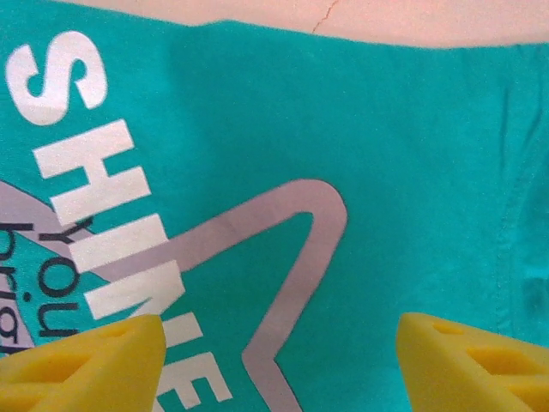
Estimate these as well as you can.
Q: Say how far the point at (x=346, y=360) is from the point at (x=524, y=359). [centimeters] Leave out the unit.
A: 9.5
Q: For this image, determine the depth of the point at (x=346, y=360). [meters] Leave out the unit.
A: 0.152
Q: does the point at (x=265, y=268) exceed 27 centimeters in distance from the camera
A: No
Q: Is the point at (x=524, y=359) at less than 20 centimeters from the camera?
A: Yes
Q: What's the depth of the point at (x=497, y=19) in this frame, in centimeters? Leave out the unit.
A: 16.1
